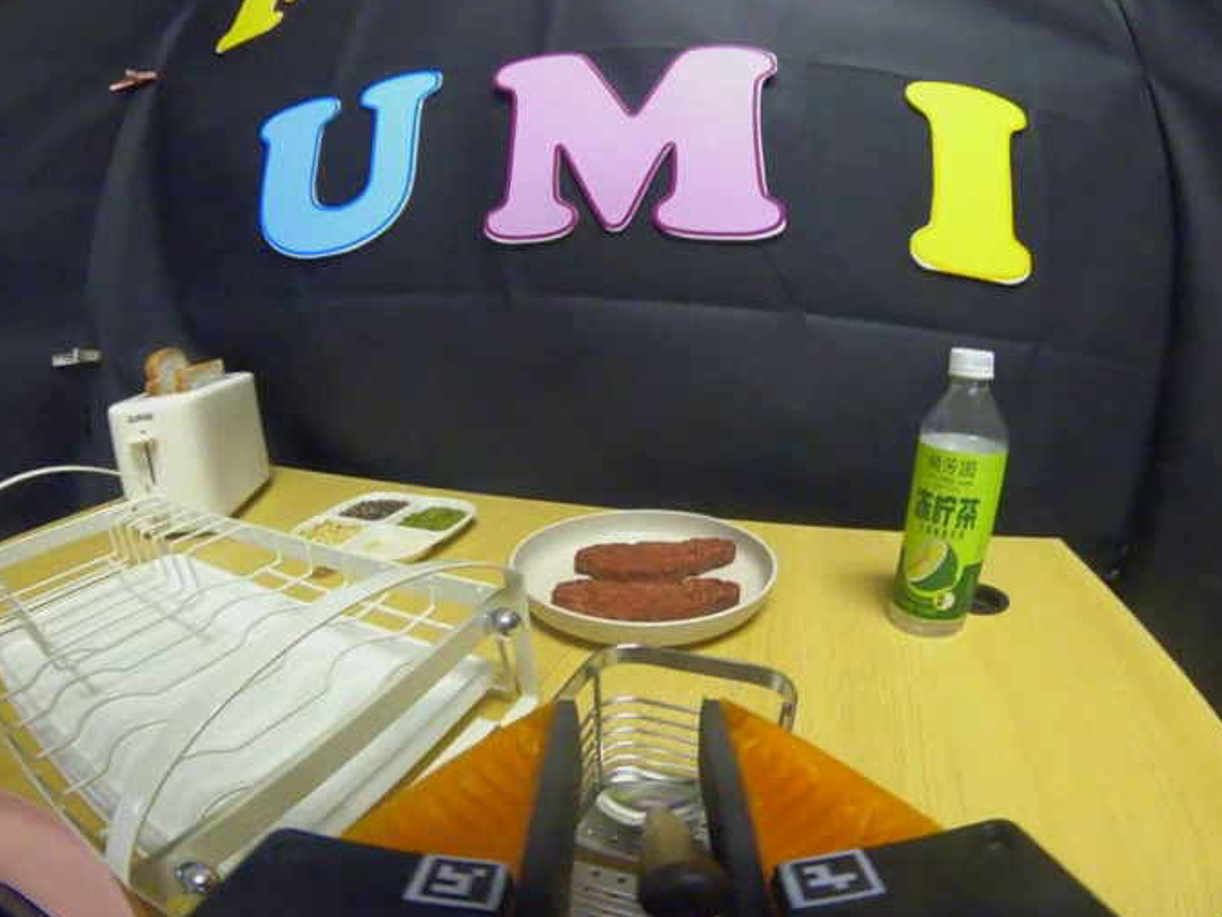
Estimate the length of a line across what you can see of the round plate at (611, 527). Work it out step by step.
Real span ≈ 18.5 cm
Opposite edges: (523, 578), (774, 578)
Span in pixels = 774 − 523 = 251 px
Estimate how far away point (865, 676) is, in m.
0.31
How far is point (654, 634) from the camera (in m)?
0.34
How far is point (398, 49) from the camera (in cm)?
55.8
